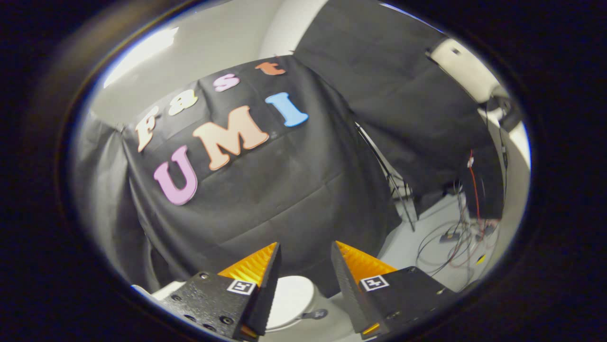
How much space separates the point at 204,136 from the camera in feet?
2.348

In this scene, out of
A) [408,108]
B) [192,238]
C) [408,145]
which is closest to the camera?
[192,238]

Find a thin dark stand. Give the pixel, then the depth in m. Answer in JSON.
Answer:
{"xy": [395, 185], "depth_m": 0.946}

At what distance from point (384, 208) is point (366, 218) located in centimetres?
19.3

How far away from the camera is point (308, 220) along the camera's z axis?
0.705m

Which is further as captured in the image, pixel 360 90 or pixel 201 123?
pixel 360 90

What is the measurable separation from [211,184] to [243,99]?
24.81 inches

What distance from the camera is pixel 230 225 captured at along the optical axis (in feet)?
2.120

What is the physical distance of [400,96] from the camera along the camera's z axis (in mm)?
699

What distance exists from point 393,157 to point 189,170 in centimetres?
131.1

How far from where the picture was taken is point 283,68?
94.8 centimetres

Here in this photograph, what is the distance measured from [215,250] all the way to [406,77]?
158.7 cm

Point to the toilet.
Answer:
[327,327]

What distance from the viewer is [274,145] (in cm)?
78.9

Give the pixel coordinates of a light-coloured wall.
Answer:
(213, 38)

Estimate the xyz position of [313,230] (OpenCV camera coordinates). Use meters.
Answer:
(0.028, 0.309, 0.696)

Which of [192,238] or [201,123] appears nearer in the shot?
[192,238]

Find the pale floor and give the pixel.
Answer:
(408,244)

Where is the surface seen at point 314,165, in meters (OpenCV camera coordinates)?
(0.032, -0.055, 0.784)

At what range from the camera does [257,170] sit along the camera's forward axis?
743 millimetres

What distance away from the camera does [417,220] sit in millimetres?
840
